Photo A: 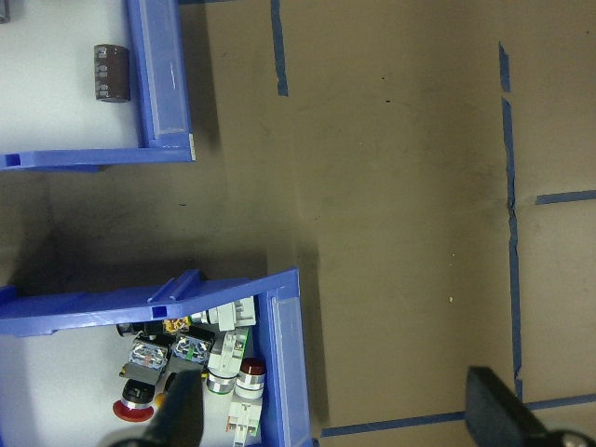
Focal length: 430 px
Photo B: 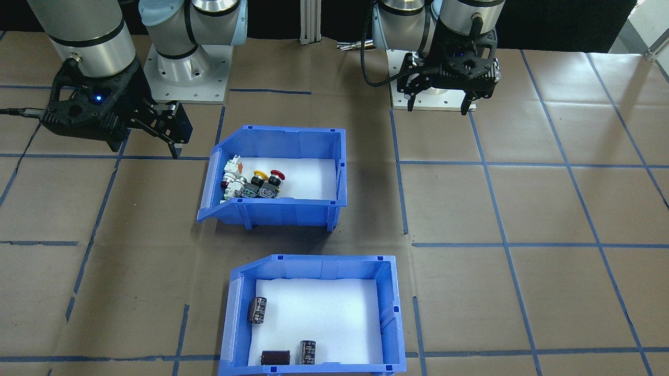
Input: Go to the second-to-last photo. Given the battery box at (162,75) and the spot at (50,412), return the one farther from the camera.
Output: The spot at (50,412).
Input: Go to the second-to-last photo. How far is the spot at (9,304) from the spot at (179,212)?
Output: ~6.9 inches.
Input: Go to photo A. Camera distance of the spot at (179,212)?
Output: ~17.6 inches.
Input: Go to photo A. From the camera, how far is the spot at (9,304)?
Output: ~15.7 inches.
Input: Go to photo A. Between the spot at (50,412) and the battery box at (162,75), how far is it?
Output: ~13.7 inches.
